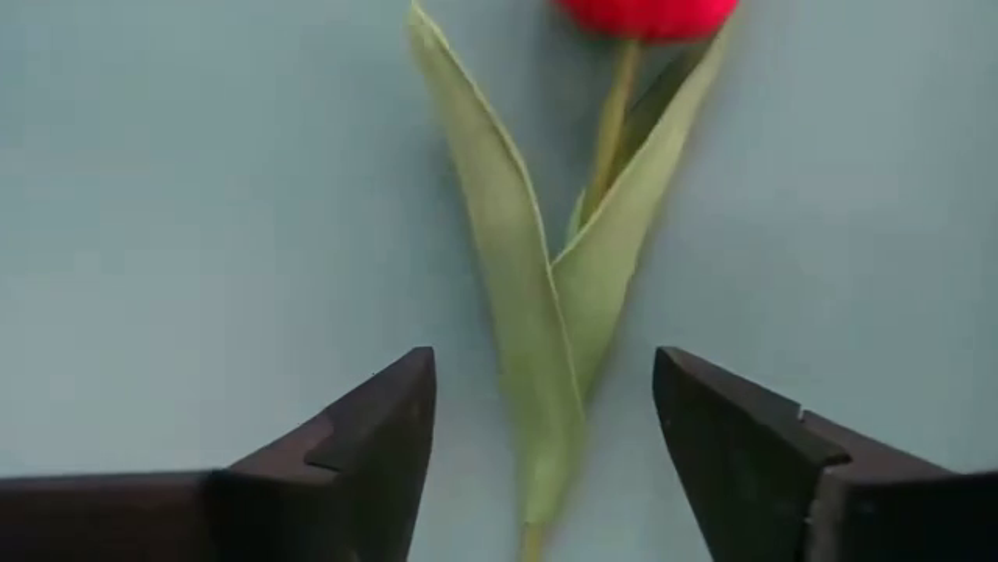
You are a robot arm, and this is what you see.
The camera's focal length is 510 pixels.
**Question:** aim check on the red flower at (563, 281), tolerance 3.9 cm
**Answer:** Yep

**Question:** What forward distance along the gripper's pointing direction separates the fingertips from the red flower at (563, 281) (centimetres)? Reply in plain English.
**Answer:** The remaining forward travel before the fingers are even with the red flower at (563, 281) is 0.6 cm.

